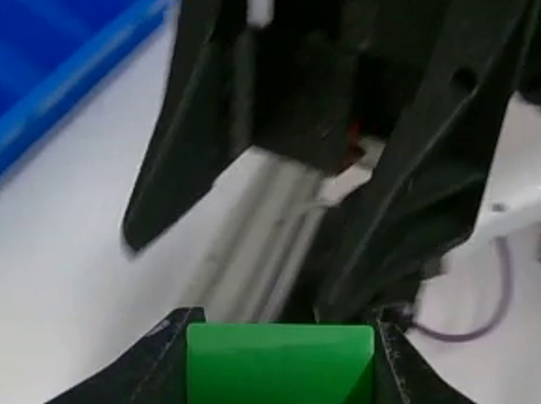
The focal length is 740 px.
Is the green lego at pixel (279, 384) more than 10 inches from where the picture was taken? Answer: No
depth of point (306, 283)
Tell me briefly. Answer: The camera is 24.9 inches from point (306, 283).
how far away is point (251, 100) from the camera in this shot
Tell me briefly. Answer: It's 10.8 inches away.
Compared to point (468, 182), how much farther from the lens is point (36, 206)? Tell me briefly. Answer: by 12.3 inches
